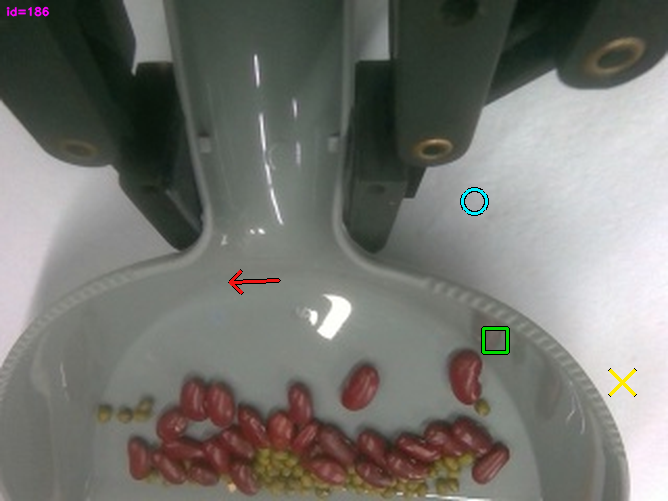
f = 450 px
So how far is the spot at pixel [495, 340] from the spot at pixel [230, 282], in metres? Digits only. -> 0.078
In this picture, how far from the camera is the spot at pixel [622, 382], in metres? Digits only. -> 0.158
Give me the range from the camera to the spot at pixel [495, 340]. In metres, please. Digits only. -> 0.133
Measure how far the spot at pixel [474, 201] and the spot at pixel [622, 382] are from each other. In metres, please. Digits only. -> 0.093
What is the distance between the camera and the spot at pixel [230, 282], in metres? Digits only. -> 0.120
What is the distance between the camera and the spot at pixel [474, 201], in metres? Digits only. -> 0.124
